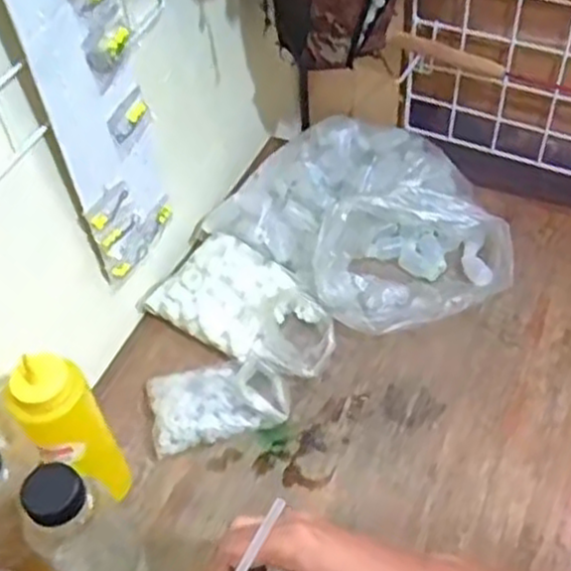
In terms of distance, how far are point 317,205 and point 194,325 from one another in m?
0.201

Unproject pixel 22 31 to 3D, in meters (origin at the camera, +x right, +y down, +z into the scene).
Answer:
(-0.176, -0.170, 0.513)

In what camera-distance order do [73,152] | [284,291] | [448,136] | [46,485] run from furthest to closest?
[448,136] > [284,291] > [73,152] > [46,485]

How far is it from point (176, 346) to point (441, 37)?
46.2 cm

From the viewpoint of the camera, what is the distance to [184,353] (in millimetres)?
798

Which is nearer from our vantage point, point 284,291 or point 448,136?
point 284,291

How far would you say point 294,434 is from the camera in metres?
0.724

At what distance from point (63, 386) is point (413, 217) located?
16.30 inches

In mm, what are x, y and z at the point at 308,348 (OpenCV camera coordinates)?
(24, 66, 800)

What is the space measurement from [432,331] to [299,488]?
0.719ft

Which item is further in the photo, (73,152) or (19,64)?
(73,152)

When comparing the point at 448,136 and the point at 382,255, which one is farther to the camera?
the point at 448,136

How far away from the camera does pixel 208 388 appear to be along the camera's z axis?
0.734 meters

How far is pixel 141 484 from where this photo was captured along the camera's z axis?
2.319ft

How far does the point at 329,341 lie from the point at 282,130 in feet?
1.247

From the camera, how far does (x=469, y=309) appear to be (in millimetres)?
798

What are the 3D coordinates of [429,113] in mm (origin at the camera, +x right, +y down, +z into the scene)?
(181, -216, 958)

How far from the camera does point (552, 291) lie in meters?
0.806

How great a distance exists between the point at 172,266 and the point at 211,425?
0.227 meters

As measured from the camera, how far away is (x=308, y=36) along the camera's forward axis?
769mm

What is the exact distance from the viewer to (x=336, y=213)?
81.7 centimetres

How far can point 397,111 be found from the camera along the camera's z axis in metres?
0.982

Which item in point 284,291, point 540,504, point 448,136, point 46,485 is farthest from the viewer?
point 448,136
